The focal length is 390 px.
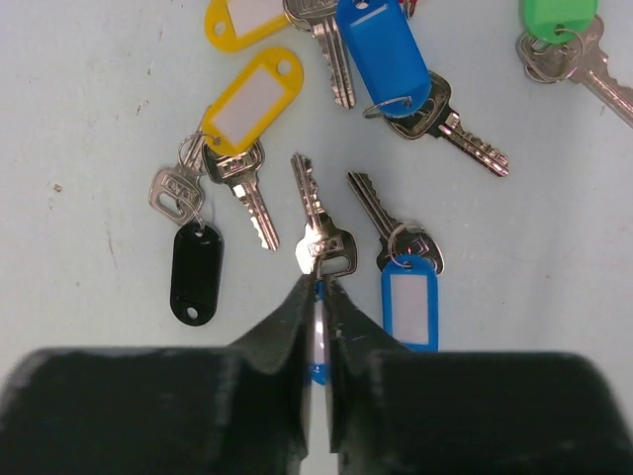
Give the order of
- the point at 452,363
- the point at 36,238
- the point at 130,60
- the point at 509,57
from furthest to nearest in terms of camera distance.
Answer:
the point at 36,238 → the point at 130,60 → the point at 509,57 → the point at 452,363

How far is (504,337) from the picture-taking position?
0.154 metres

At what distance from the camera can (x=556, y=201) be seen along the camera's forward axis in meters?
0.142

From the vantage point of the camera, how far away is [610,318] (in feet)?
0.477

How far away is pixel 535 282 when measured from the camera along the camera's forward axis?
148mm

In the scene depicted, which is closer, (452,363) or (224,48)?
(452,363)

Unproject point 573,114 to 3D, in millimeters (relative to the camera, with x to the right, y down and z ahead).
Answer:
(89, -45, 135)

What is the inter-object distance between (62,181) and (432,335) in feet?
0.585

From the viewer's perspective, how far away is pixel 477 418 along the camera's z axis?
0.101 feet

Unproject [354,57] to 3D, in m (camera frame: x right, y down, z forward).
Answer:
(0.012, -0.066, 0.139)

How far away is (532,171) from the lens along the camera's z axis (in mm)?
141

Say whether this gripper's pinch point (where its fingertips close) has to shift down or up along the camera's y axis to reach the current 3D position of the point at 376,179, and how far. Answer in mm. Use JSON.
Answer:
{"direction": "up", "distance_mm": 41}

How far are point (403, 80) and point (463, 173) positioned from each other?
41 mm

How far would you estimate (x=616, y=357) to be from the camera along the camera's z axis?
0.485 ft

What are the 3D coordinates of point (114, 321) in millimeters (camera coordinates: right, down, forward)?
(-100, 39, 186)

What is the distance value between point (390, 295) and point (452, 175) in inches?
2.06

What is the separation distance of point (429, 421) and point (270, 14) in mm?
154

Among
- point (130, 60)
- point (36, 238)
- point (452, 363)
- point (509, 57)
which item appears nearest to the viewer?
point (452, 363)

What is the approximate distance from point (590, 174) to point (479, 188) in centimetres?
3.9

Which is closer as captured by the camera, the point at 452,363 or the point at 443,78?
the point at 452,363

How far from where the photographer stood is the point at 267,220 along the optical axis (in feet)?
0.532

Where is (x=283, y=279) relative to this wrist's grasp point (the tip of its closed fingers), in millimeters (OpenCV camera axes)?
(-15, 0, 17)

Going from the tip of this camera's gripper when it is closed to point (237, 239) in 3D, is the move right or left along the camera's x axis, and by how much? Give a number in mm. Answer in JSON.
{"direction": "left", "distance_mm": 35}

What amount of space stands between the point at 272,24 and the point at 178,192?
78 mm

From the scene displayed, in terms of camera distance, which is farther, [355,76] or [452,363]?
[355,76]

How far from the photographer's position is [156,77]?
0.526ft

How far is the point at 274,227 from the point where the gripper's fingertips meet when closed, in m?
0.032
